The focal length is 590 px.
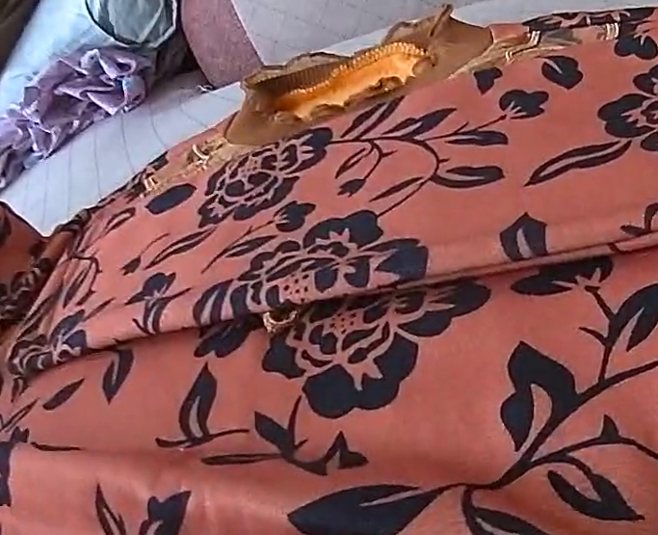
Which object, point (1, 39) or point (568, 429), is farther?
point (1, 39)

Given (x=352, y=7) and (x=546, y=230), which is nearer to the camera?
(x=546, y=230)

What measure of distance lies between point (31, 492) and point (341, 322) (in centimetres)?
12.8

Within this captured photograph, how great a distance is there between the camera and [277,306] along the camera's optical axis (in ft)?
0.651

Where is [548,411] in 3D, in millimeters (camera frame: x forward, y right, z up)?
(132, 52, -34)

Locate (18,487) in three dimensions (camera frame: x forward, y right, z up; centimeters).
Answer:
(18.9, -12.0, -7.3)

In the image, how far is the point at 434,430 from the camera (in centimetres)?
14.4

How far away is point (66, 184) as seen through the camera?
0.519 meters

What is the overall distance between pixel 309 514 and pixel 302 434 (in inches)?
1.49

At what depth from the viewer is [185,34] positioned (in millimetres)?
686

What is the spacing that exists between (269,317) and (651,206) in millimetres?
128

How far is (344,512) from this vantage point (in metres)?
0.122

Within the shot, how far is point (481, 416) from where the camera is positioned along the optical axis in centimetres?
14.0

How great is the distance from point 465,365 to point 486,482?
37 mm

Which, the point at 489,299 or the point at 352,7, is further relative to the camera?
the point at 352,7

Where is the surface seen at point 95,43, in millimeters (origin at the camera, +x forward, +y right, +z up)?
(659, -295, 281)

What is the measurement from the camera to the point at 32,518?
0.181m

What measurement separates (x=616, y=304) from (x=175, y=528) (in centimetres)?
13.5

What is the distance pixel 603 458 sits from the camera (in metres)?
0.117

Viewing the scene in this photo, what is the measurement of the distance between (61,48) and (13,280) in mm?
451

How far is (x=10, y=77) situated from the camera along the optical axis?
28.19 inches
